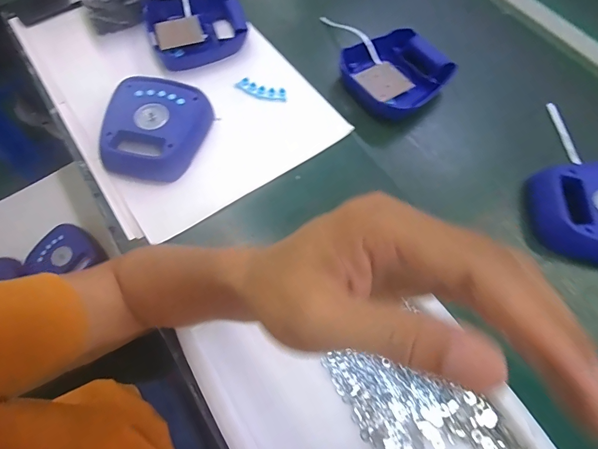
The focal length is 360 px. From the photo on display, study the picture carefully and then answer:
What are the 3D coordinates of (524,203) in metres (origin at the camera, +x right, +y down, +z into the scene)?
(0.358, -0.034, 0.606)

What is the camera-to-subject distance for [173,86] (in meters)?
0.564

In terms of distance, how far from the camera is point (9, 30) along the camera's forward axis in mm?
659

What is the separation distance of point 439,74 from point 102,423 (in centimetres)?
73.7

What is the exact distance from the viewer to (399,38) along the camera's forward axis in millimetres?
681

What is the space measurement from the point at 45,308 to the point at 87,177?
0.323 metres

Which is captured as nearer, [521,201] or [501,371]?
[501,371]

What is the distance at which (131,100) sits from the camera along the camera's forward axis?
0.550 metres

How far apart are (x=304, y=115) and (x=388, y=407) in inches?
18.06

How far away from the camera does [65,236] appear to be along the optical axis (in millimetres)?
867

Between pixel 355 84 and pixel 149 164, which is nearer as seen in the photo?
pixel 149 164

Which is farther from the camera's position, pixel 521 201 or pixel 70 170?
pixel 70 170

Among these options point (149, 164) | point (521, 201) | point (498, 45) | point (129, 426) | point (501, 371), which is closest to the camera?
point (501, 371)

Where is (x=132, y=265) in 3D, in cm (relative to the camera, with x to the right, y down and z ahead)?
(-17.3, 4.2, 35.2)

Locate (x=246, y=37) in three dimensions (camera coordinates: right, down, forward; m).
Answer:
(-0.099, -0.342, 0.644)

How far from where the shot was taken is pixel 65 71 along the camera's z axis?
83.5cm

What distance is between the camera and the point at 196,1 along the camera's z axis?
2.172ft

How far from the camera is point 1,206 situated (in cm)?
93.5

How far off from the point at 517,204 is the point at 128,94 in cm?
65.2

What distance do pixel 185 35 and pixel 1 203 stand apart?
0.728m

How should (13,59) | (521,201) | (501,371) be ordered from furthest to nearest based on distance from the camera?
(13,59) → (521,201) → (501,371)

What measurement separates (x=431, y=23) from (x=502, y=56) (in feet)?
0.530

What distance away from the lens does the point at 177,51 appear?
625mm
